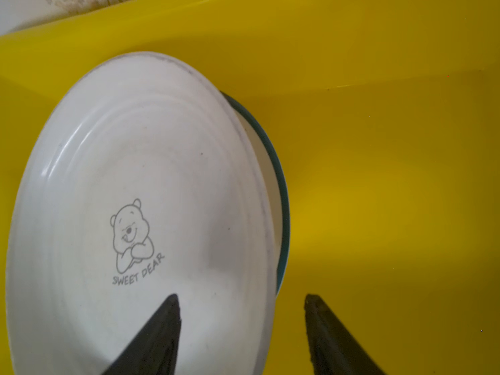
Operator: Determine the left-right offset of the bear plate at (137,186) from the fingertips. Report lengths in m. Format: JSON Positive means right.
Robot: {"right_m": -0.063}
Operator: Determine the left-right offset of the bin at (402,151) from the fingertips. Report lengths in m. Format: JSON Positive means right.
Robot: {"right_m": 0.119}
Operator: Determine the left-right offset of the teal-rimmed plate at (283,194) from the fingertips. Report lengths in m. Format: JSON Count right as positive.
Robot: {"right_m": 0.025}
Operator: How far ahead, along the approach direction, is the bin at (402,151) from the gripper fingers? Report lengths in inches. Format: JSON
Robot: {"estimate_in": 3.6}
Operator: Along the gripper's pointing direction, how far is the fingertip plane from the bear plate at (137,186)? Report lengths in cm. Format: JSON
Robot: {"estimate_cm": 6.4}
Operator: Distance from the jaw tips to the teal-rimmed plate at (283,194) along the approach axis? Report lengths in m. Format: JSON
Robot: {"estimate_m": 0.044}
